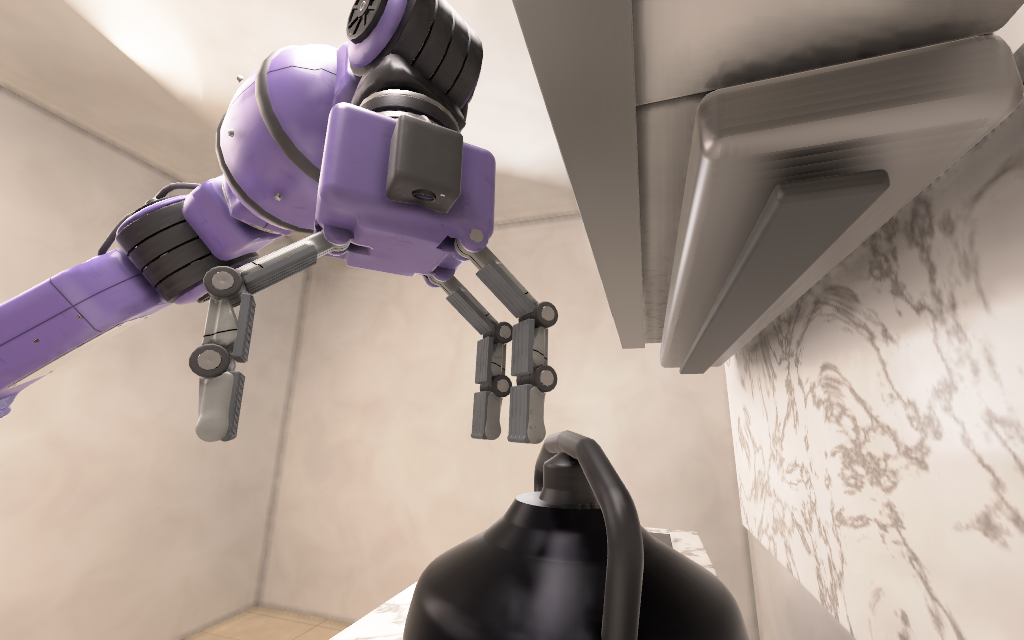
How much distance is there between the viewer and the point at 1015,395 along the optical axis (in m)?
0.359

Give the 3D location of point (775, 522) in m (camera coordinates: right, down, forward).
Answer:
(0.699, 0.537, 1.093)

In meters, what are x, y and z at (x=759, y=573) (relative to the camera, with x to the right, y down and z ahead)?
(1.161, 1.189, 1.934)

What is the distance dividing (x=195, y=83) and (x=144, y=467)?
2024 millimetres

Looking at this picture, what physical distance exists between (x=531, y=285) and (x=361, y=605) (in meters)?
2.356

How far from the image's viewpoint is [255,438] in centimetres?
294.3

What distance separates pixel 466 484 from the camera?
2.636m

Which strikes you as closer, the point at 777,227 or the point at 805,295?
the point at 777,227

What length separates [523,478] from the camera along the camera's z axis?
2.537 metres

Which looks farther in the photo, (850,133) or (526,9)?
(850,133)

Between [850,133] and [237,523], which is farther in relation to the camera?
[237,523]

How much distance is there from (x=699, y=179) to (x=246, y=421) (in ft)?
10.923

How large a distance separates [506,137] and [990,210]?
199.3 centimetres

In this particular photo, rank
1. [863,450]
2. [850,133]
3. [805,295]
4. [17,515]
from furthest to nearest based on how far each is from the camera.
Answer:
[17,515] → [805,295] → [863,450] → [850,133]

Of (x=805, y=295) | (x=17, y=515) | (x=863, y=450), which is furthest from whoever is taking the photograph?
(x=17, y=515)

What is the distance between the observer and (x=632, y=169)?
0.474 metres

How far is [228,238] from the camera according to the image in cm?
38.4

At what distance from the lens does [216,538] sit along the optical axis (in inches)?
103.91

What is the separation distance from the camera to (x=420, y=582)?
265 millimetres

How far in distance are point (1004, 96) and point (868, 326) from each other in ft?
1.250

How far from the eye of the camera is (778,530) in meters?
1.071

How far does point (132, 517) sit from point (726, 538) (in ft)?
10.376

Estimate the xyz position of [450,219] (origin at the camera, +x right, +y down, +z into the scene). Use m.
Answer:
(-0.032, -0.052, 0.214)
